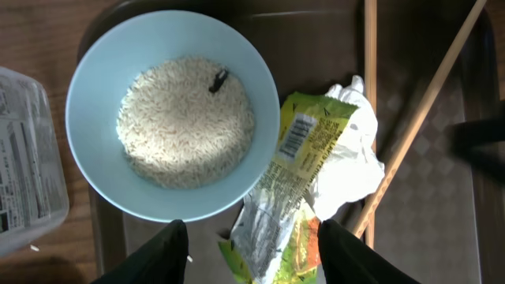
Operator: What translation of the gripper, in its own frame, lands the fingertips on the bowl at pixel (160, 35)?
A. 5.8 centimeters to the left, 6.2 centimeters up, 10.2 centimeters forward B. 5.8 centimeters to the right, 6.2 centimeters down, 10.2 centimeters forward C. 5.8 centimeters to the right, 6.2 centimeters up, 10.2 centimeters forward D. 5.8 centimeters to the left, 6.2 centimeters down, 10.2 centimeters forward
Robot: A
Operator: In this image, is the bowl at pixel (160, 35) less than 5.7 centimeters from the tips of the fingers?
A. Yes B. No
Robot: B
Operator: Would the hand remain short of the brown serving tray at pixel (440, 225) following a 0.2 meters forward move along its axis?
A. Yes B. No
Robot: B
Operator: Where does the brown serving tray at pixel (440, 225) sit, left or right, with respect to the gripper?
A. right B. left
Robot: A
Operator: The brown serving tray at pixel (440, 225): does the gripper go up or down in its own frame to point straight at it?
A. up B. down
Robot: B
